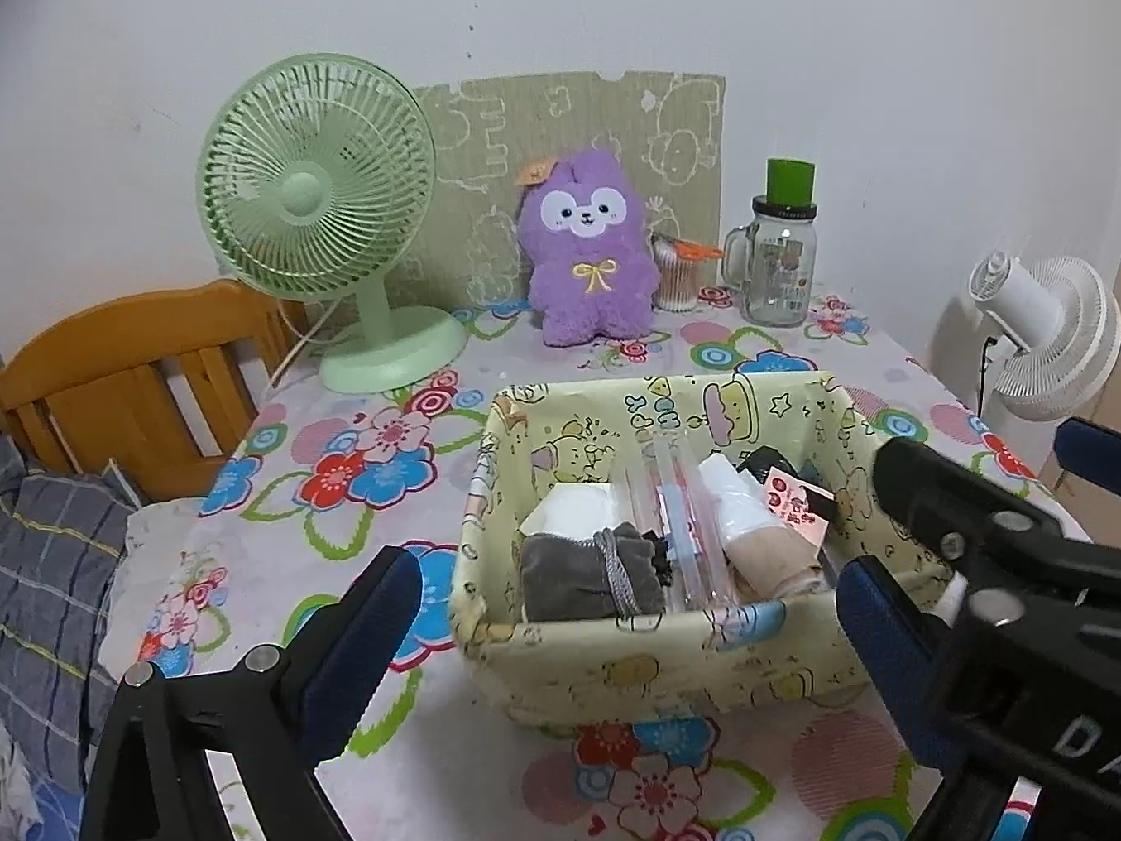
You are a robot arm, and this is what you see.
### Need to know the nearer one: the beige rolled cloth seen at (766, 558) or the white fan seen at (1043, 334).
beige rolled cloth

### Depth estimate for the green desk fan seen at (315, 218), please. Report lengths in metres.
0.319

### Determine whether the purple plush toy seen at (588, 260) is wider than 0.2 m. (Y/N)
N

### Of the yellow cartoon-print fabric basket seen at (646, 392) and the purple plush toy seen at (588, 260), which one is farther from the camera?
purple plush toy

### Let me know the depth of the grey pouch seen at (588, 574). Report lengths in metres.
0.174

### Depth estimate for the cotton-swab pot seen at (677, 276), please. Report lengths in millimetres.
563

